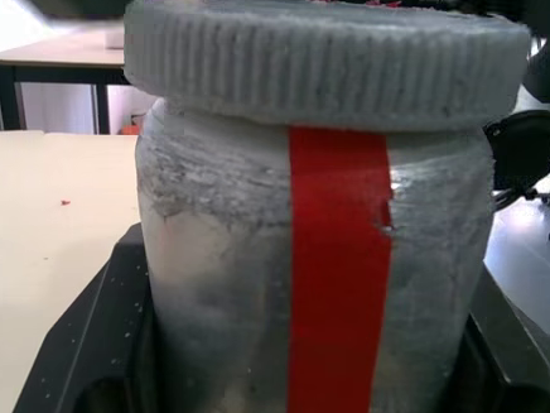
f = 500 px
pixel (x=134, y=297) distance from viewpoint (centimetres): 6.5
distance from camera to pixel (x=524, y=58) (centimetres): 6.2
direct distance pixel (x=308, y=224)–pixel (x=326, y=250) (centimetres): 0.4
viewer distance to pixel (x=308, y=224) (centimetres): 5.5
